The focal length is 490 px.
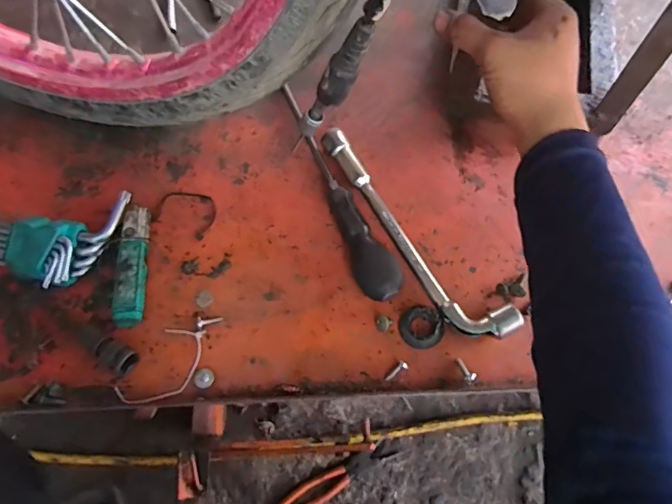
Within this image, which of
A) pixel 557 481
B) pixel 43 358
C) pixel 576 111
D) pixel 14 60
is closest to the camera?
pixel 557 481

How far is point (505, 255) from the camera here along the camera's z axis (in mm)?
422

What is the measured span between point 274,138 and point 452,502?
0.595m

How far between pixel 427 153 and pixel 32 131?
1.260ft

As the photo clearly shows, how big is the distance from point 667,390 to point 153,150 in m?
0.436

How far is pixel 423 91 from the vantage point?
0.491m

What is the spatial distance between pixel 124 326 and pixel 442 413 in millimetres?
544

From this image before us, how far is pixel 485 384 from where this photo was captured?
1.238 feet

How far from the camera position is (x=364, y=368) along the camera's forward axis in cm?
38.6

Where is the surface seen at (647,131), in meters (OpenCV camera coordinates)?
(0.302, -0.117, 0.476)

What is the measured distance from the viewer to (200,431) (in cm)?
65.9

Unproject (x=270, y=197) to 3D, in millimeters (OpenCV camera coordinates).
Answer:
(-60, -50, 448)

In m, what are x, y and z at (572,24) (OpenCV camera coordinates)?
(0.166, -0.160, 0.345)

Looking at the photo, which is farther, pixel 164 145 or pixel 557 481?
pixel 164 145

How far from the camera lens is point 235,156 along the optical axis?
46.3 cm

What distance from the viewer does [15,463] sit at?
1.532 feet

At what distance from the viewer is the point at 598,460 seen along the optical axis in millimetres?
245

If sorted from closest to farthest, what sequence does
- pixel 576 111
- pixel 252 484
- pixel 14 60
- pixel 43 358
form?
pixel 576 111 → pixel 43 358 → pixel 14 60 → pixel 252 484

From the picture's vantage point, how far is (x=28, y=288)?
0.408 m

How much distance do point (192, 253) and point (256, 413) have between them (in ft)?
1.365

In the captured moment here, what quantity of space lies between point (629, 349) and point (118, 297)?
354 millimetres

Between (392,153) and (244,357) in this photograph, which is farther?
(392,153)

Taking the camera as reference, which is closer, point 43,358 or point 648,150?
point 43,358
